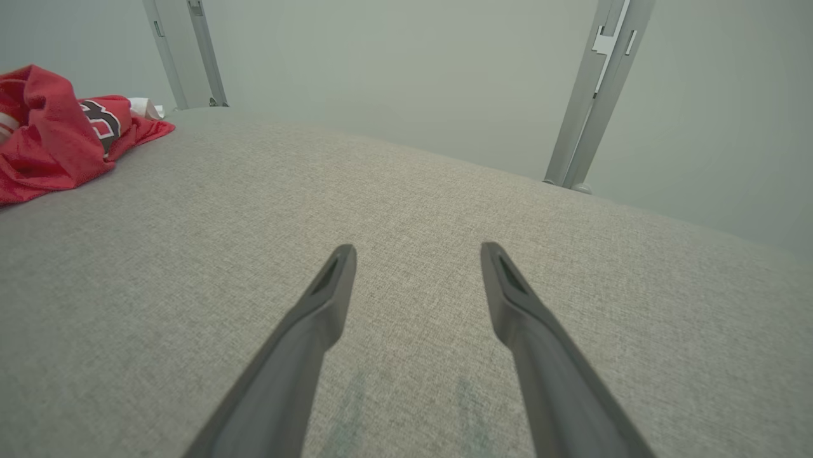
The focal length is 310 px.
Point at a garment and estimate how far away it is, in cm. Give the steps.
Location: (58, 134)
Edges: (62, 77), (90, 179)
Size in the image = √((90 - 62)² + (179 - 77)²) = 106 px
Physical size ≈ 8.9 cm
Distance = focal length × physical size / size in the image = 310 × 8.9 / 106 = 26.0 cm
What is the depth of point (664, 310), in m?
0.182
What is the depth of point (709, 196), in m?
0.512
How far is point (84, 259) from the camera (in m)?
0.201
